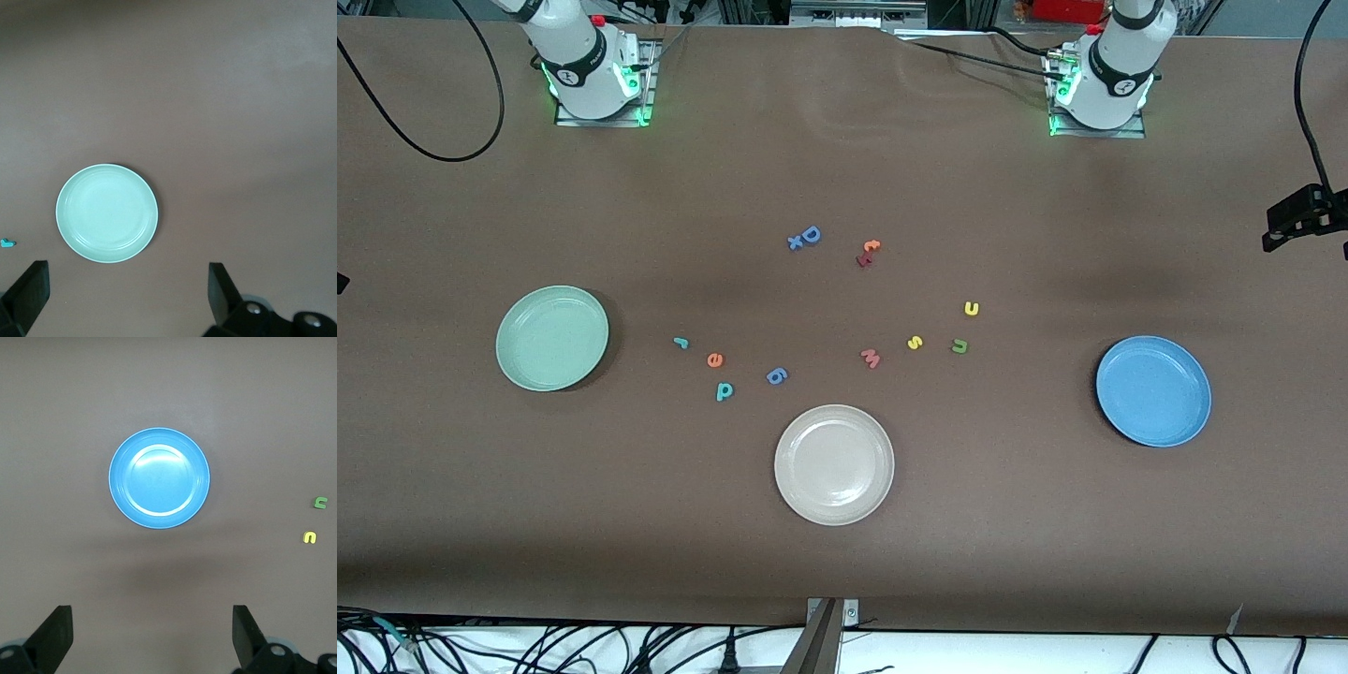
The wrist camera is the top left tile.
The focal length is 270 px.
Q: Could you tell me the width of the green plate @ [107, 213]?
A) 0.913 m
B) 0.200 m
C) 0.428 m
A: B
